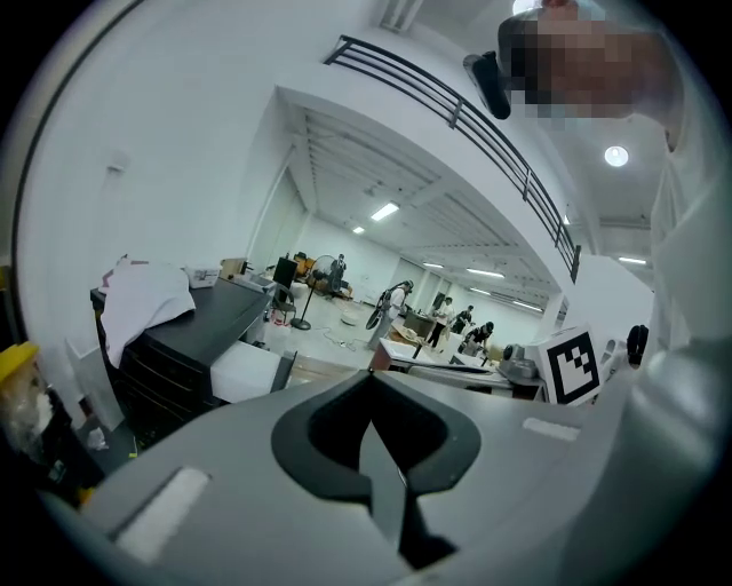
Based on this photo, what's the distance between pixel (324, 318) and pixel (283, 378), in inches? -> roughly 142.7 inches
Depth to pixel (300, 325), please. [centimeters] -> roughly 300.5 centimeters
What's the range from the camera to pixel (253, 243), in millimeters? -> roughly 2071 millimeters
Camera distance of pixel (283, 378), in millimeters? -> roughly 415 millimeters
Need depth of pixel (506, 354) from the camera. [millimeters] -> roughly 165 millimeters
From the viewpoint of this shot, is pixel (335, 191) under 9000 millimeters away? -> yes
